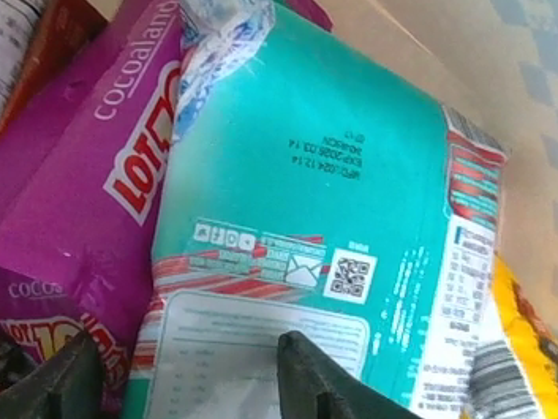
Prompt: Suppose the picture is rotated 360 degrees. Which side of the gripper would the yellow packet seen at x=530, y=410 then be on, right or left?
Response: right

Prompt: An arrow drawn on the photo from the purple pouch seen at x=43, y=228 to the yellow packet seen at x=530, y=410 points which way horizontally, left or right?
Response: right

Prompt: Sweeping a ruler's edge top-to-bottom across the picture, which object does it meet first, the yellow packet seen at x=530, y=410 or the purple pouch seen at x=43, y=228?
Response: the purple pouch

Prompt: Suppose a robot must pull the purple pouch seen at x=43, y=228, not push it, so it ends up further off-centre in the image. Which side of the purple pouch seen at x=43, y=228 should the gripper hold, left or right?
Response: left

